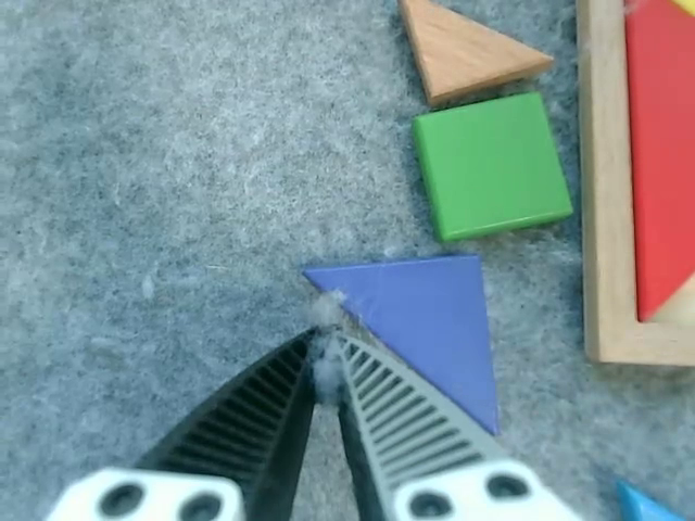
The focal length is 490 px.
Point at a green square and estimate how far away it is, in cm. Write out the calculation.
Position in the image: (493, 176)
Edges: (424, 181), (556, 153)
Span in pixels = √((556 − 424)² + (181 − 153)²) = 135 px
True span ≈ 3.5 cm
Depth = focal length × true span ÷ span in pixels = 490 × 3.5 ÷ 135 = 12.7 cm
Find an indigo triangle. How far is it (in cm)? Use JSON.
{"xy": [424, 306], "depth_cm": 12.7}
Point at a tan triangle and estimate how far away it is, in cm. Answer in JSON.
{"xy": [464, 56], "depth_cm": 13.4}
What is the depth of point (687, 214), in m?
0.123
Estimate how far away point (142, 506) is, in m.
0.069
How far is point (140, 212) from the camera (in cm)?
14.7
